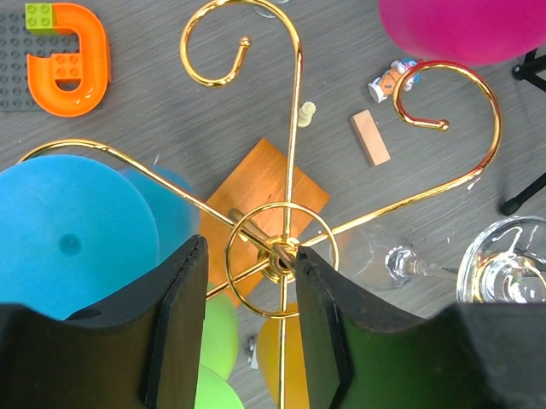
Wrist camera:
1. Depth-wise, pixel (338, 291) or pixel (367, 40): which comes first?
pixel (338, 291)
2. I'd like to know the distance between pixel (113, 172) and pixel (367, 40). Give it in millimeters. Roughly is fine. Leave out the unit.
478
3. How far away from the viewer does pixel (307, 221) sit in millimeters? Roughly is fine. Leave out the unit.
493
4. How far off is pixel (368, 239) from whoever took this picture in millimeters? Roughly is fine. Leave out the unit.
518
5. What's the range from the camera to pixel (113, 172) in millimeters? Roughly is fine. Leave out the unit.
147
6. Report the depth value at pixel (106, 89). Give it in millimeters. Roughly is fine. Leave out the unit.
480
